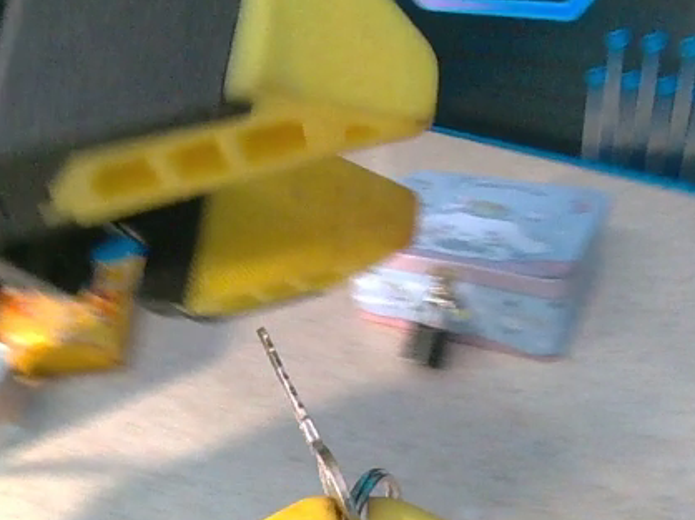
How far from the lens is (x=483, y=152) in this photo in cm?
78.1

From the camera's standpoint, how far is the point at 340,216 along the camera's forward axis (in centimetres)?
17.2

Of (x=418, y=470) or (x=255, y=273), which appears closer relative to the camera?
(x=255, y=273)

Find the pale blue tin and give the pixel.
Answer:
(502, 250)

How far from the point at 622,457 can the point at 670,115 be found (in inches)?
16.01

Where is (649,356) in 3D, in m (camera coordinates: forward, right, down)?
(0.455, 0.213, 0.068)

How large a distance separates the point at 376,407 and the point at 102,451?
7.79 inches

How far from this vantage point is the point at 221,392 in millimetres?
488

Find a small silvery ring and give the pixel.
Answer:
(373,487)

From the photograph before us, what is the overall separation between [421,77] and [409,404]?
36.8 cm

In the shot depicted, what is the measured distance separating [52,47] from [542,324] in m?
0.407

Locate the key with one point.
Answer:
(330,472)

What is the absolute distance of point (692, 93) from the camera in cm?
63.2

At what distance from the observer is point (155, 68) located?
87mm

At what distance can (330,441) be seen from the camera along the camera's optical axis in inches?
17.00

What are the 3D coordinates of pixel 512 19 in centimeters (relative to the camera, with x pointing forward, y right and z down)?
(73.9, 18.5, -26.8)

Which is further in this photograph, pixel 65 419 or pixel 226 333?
pixel 226 333

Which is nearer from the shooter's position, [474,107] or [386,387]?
[386,387]

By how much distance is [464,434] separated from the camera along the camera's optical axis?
1.380ft

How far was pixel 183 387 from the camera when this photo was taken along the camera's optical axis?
0.500 meters

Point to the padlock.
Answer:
(429, 341)
